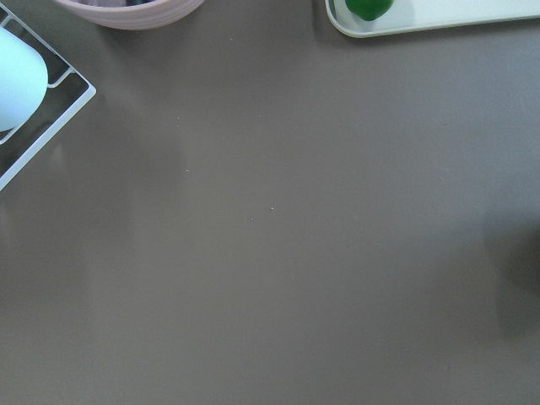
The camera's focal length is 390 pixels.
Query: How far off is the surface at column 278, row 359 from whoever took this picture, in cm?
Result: Somewhere near 37.8 cm.
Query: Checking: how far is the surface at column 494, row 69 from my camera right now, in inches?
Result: Roughly 16.0 in.
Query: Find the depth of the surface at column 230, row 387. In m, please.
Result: 0.374 m, roughly.
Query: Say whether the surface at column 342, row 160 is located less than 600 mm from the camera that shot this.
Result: yes
